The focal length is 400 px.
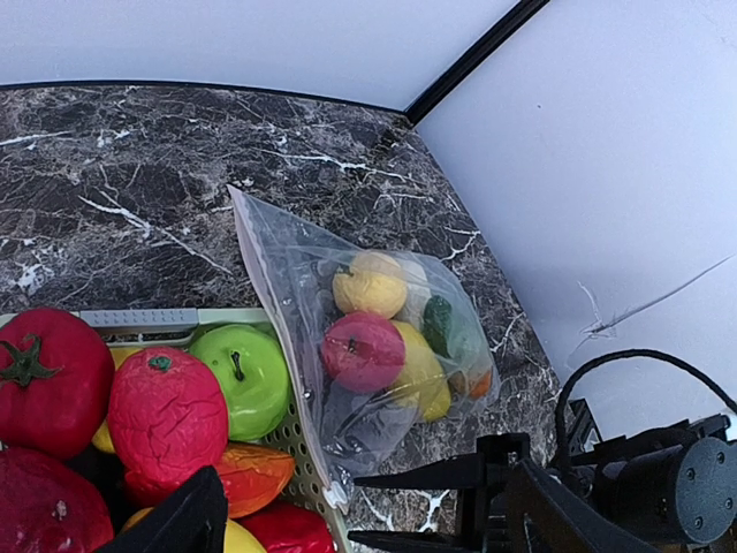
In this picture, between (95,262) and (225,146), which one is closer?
(95,262)

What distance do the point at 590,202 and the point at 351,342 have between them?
0.558 metres

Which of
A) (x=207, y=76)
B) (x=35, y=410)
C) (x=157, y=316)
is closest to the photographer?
(x=35, y=410)

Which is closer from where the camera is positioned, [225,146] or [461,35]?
[225,146]

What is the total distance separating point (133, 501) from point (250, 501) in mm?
72

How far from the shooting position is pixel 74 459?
0.509 feet

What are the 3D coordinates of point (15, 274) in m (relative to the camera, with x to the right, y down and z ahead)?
(-0.280, -0.003, 0.237)

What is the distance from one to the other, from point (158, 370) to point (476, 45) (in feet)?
2.678

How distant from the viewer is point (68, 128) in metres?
0.317

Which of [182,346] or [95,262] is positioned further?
[95,262]

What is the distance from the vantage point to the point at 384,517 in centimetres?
33.9

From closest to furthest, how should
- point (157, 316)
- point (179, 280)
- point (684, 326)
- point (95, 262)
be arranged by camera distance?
point (157, 316) → point (95, 262) → point (179, 280) → point (684, 326)

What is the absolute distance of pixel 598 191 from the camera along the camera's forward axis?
621 mm

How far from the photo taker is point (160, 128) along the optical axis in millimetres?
394

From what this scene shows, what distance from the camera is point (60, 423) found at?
0.136m

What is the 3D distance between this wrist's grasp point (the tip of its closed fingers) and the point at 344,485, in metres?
0.160

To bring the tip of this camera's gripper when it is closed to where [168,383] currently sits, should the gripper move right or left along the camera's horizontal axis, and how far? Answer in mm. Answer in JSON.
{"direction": "left", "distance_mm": 88}

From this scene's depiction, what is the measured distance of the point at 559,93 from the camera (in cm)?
62.9

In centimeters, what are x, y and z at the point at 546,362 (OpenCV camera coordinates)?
(34.8, 15.6, 66.5)

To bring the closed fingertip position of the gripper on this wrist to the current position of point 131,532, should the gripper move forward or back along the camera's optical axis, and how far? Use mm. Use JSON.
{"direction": "back", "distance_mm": 35}

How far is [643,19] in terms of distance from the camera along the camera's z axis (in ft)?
1.556

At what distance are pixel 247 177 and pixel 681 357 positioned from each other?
781 mm

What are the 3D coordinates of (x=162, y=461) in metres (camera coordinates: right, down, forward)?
(-0.091, 0.085, 0.154)

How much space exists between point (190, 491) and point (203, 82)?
55.8cm

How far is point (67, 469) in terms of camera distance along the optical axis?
0.425ft

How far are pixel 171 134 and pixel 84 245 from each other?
179mm

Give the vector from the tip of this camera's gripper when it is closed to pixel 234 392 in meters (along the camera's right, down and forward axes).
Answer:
(-0.077, 0.014, 0.129)
